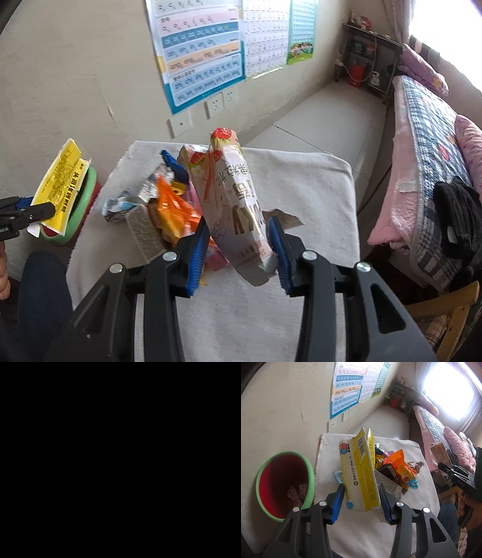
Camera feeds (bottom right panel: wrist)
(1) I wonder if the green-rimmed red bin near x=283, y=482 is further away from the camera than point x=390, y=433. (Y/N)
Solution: N
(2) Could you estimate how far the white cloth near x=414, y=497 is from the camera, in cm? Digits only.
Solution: 30.9
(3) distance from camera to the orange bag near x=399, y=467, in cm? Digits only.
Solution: 24.9
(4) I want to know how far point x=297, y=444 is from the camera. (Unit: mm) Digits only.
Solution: 364
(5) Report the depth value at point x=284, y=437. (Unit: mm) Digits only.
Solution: 260
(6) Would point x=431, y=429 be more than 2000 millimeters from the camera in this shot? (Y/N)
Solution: N
